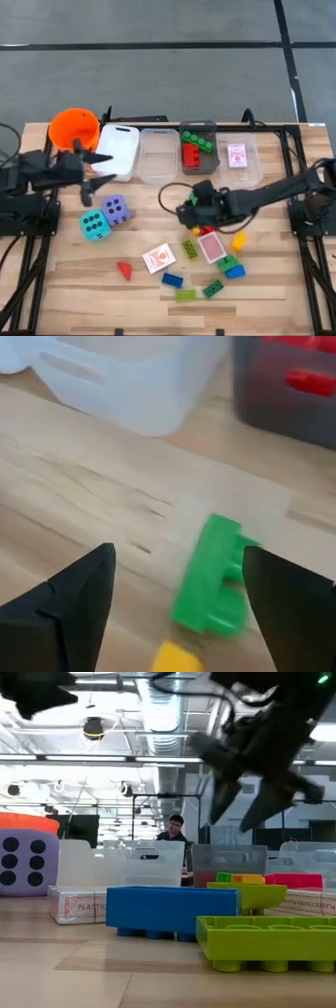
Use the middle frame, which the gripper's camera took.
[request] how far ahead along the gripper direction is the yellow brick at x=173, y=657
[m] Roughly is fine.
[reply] 0.02 meters
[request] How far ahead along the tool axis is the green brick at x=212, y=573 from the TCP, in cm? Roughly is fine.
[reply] 4 centimeters
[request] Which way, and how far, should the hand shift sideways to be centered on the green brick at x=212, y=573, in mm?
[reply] Right 22 millimeters
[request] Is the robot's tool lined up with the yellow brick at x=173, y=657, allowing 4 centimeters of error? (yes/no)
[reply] No
